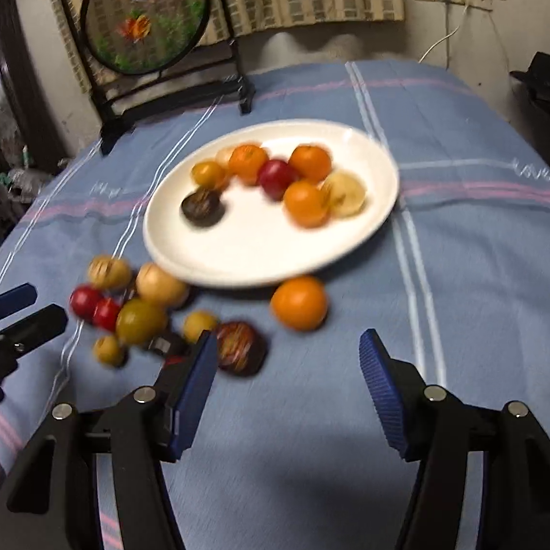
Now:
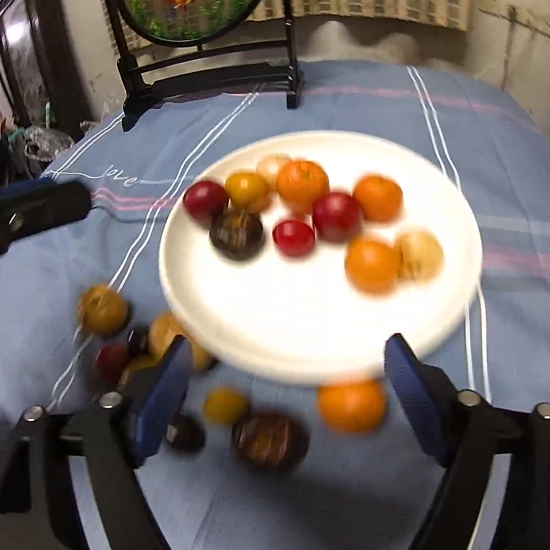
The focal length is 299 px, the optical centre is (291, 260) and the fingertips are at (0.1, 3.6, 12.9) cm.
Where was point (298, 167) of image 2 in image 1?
[243, 150]
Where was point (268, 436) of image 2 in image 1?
[235, 340]
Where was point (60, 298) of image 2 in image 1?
[64, 287]
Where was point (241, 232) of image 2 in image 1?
[204, 202]
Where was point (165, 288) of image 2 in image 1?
[150, 249]
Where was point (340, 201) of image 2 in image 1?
[276, 166]
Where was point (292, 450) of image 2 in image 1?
[255, 350]
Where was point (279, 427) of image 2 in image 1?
[242, 331]
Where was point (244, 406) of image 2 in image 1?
[215, 321]
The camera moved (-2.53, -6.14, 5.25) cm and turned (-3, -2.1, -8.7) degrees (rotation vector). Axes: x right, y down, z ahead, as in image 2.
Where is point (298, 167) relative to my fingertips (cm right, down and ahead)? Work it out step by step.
Same point in image 1: (243, 150)
Lens distortion: too large to triangulate
Depth: about 24.3 cm
Right of the camera: about 0.6 cm
Down from the camera: about -7.8 cm
From the fingertips = (right, down, depth) - fingertips = (0.6, -7.8, 24.3) - (0.1, 3.6, 12.9) = (0.5, -11.4, 11.4) cm
Is that point where the fingertips would close? no
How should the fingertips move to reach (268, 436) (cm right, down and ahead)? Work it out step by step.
Same point in image 1: (235, 340)
Lens distortion: too large to triangulate
Depth: about 14.2 cm
Right of the camera: about -1.2 cm
Down from the camera: about 9.6 cm
From the fingertips = (right, down, depth) - fingertips = (-1.2, 9.6, 14.2) - (0.1, 3.6, 12.9) = (-1.3, 6.0, 1.3) cm
Is that point where the fingertips would close? no
